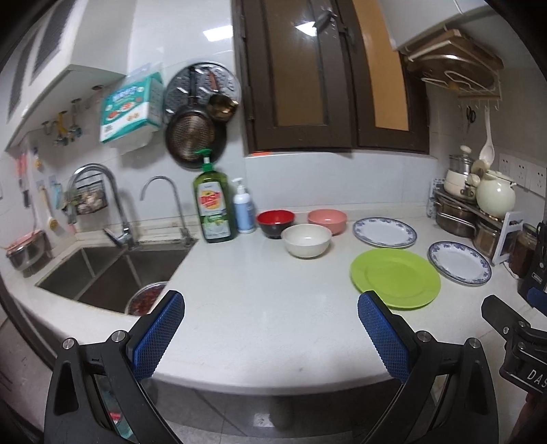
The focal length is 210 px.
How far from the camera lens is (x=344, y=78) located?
0.482 m

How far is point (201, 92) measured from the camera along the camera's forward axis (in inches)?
21.10

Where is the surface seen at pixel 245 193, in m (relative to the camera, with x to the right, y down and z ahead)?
(-0.078, -0.119, 0.642)

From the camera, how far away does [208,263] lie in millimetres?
530

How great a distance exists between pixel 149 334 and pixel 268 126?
0.696 meters

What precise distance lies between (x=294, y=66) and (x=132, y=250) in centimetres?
88.8

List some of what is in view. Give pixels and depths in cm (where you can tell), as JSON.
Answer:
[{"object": "green plate", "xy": [396, 277], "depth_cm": 39.1}, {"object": "blue-rimmed plate", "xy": [459, 262]}, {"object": "pump bottle", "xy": [243, 208], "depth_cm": 63.8}, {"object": "sink", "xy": [113, 277], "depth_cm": 58.9}]

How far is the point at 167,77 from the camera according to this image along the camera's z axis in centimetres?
51.3

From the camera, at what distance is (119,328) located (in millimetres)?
314

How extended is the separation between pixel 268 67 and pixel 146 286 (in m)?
0.895

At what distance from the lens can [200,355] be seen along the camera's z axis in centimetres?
27.5

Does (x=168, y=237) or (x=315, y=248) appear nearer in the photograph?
(x=315, y=248)

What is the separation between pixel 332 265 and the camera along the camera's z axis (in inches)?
18.68

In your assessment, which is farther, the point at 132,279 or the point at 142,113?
the point at 132,279

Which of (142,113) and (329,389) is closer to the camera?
(329,389)

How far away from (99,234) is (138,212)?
303 mm

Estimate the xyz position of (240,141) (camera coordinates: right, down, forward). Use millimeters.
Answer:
(-96, -284, 617)

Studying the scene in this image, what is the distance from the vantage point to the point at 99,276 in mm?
521
